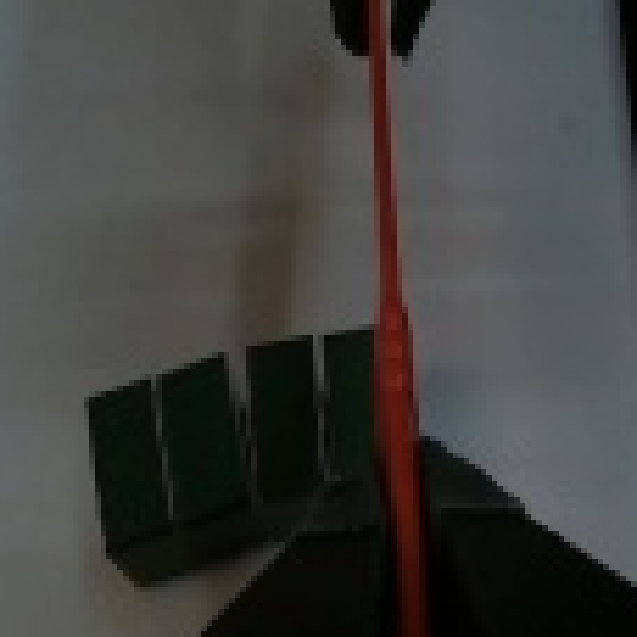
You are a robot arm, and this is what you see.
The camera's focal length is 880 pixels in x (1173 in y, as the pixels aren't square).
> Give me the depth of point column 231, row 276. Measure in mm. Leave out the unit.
316
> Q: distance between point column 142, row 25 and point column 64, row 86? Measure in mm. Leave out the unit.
35
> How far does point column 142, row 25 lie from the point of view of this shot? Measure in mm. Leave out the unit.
353
